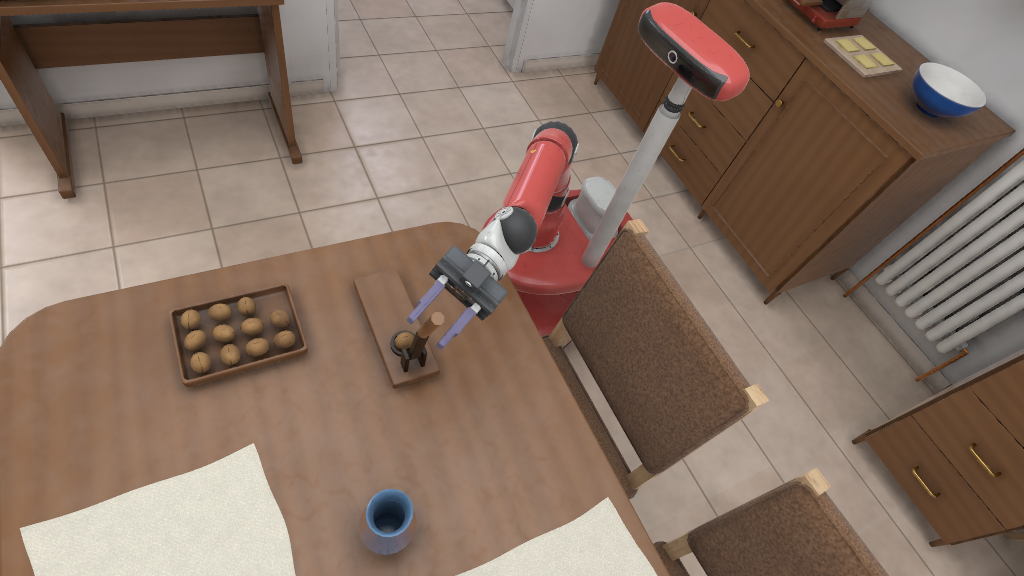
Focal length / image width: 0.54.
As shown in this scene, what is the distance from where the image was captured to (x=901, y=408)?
220.6 centimetres

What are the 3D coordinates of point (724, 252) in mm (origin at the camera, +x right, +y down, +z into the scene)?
(937, -157, 2493)

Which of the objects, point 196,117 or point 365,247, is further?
point 196,117

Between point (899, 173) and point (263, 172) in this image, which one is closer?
point (899, 173)

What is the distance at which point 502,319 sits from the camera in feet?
3.744

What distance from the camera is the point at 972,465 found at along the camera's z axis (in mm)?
1676

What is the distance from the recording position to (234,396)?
0.942 m

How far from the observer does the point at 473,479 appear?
0.948m

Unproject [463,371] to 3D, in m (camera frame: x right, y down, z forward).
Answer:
(-0.091, 0.156, 1.057)

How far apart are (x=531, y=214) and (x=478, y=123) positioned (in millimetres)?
1820

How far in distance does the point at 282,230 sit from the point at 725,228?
1.777 m

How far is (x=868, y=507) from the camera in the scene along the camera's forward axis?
75.96 inches

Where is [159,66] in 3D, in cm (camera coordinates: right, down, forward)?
(-133.2, -83.7, 213.6)

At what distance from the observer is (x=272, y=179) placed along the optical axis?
218.6cm

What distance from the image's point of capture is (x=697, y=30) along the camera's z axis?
3.544 ft

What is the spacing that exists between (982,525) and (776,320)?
91.6 cm

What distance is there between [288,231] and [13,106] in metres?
1.070

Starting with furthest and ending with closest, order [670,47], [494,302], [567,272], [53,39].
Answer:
[53,39], [567,272], [670,47], [494,302]

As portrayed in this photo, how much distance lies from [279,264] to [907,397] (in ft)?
7.783

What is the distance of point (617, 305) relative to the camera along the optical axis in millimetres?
1192

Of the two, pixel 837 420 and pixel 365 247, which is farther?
pixel 837 420

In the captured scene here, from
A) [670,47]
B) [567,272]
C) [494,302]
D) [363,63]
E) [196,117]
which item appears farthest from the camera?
[363,63]

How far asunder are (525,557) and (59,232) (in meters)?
1.904
